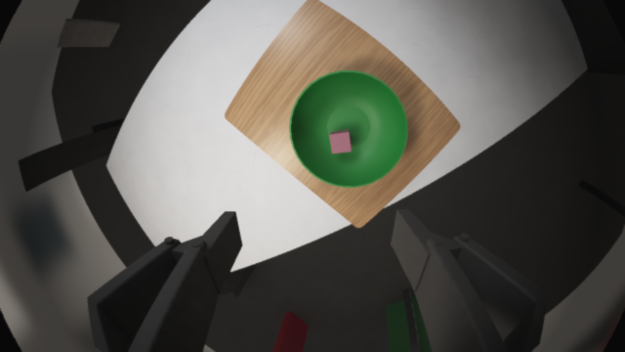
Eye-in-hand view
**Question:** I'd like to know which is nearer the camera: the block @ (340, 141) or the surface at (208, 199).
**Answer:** The block @ (340, 141)

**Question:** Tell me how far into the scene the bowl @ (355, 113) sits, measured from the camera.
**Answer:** 13.5 in

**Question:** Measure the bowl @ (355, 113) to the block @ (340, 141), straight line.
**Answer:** 2.4 in

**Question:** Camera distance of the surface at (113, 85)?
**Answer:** 53.1 in

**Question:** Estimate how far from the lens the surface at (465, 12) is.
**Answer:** 9.2 in

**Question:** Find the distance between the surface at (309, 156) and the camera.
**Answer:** 13.8 in

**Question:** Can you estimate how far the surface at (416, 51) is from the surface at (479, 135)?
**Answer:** 7.8 in

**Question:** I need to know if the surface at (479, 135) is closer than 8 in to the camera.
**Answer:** No

